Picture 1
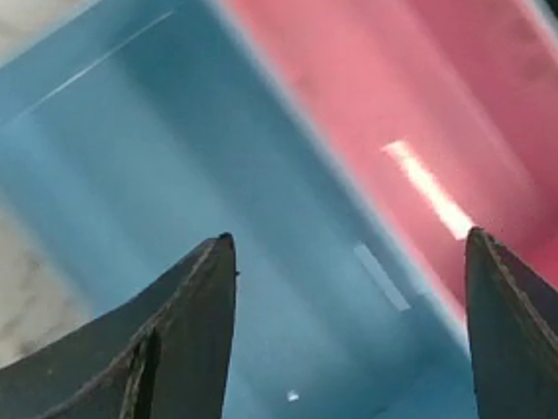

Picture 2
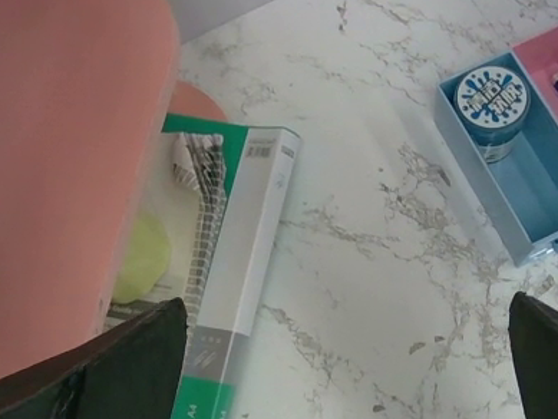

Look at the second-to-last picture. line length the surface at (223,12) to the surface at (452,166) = 5 inches.
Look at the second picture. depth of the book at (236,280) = 19 inches.
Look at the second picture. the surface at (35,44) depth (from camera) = 16 inches.
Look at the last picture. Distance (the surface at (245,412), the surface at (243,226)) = 6 inches.
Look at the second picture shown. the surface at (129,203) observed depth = 14 inches.
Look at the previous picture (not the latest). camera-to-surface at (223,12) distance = 8 inches.
